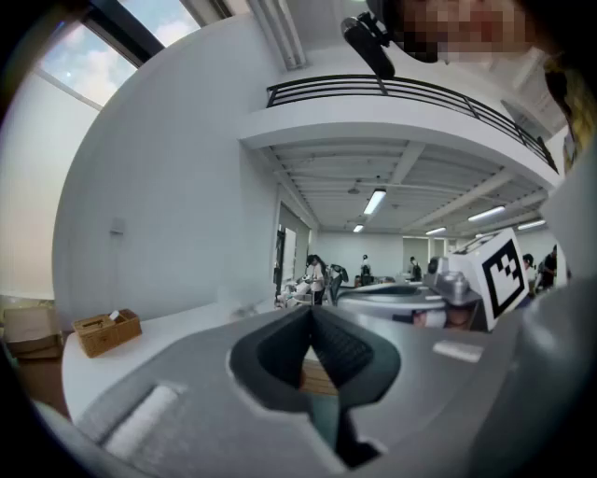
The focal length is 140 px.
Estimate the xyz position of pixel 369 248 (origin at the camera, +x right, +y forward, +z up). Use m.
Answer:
(2.628, 5.324, -0.397)

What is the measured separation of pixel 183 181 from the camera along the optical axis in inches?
33.00

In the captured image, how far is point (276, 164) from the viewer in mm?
2078

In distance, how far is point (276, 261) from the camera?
11.306ft

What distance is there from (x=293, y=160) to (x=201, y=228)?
69.03 inches

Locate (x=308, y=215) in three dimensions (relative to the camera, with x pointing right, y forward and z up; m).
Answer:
(0.128, 4.448, 0.763)

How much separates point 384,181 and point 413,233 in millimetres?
3904

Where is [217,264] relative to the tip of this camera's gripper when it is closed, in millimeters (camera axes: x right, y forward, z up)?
(-873, 1152, -204)

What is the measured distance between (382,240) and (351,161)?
423.8 cm

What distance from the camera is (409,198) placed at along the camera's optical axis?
2.855 metres

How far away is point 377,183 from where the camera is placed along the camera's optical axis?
216.3 cm

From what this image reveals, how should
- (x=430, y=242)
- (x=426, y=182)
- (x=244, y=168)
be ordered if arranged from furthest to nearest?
(x=430, y=242)
(x=426, y=182)
(x=244, y=168)

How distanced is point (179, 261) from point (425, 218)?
5695mm

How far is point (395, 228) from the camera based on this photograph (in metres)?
5.107

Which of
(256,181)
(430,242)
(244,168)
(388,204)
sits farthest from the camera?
(430,242)

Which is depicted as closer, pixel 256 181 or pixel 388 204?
pixel 256 181

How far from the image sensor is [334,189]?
305.7 centimetres

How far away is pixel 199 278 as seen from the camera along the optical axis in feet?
3.416

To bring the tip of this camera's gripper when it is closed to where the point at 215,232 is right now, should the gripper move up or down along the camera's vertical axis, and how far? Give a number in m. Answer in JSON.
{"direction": "up", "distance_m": 0.112}

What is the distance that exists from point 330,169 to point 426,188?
1784mm

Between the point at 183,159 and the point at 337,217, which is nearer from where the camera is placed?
the point at 183,159

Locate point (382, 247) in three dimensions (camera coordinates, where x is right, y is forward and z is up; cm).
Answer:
(316.1, 521.6, -36.0)

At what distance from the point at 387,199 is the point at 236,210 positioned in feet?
10.877

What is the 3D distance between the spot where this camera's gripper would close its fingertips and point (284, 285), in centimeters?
412.9

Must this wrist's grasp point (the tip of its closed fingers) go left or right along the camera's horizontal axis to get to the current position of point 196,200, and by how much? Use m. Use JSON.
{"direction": "left", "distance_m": 0.913}

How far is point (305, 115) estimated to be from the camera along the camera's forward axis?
1.162m
